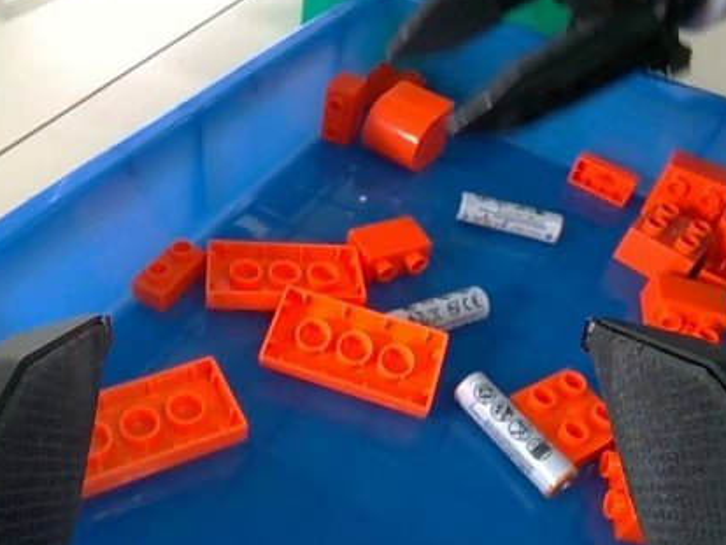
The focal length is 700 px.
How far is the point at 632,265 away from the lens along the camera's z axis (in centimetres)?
31.4

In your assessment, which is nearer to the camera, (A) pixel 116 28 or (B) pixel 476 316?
(B) pixel 476 316

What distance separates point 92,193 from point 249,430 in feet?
0.30

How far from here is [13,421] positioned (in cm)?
6.5

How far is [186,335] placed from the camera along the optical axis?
24.1 cm

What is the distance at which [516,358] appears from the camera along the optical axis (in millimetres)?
264

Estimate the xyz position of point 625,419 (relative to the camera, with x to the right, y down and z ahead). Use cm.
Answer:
(3.6, 2.0, 9.8)

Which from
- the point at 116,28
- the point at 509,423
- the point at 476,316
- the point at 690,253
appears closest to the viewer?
the point at 509,423

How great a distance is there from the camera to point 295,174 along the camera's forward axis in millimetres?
320

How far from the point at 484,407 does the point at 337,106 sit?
17.0 cm

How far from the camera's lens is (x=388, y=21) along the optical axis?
369 millimetres

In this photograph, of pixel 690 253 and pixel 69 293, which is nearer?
pixel 69 293

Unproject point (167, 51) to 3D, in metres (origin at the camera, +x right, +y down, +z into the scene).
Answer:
(-0.116, -0.131, 0.401)

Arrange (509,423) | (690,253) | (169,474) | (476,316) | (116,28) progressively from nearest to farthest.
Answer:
(169,474) < (509,423) < (476,316) < (690,253) < (116,28)

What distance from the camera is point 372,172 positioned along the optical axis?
331mm

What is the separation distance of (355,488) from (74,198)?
125 millimetres

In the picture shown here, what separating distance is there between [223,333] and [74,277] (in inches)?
2.19

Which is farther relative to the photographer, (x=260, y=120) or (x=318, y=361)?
(x=260, y=120)

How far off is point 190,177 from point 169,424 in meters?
0.10

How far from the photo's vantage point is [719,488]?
7.7 centimetres

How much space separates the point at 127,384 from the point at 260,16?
32.2cm

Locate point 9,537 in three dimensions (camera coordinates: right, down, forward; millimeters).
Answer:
(-35, 26, 64)

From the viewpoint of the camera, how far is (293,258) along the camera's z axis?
0.879 feet
